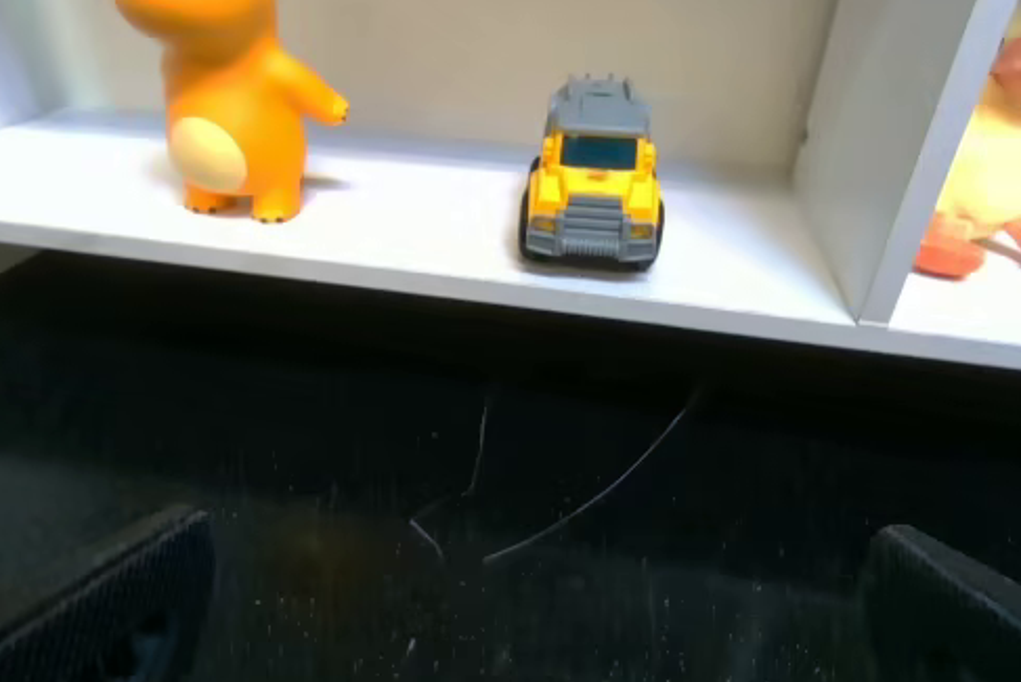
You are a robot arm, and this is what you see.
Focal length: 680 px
1. If the camera panned left, would the yellow plush duck's distance from the centre of the view grow?
Yes.
2. Which direction should a lid resting on the orange toy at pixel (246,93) be shifted in the image to cover the yellow plush duck instead, left or right?
Right.
3. If every pixel's x is replaced by image width minus x, does the orange toy then sit to the left or right of the yellow toy truck?
Right.
